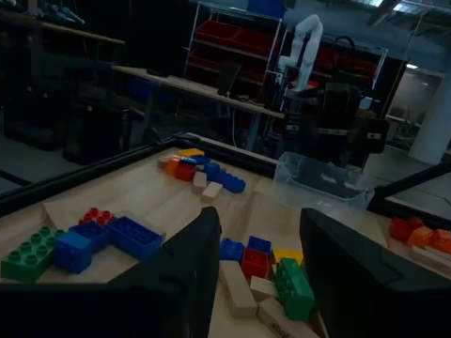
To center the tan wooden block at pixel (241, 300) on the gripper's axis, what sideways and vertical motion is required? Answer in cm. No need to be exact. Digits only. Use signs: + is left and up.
+1, -18
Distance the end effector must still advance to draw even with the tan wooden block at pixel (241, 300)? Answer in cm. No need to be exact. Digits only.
16
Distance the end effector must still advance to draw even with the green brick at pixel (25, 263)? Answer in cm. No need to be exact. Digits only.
14
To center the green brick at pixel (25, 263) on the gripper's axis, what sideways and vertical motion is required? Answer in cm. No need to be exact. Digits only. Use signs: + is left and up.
+21, -12
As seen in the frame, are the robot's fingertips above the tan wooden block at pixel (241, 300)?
yes
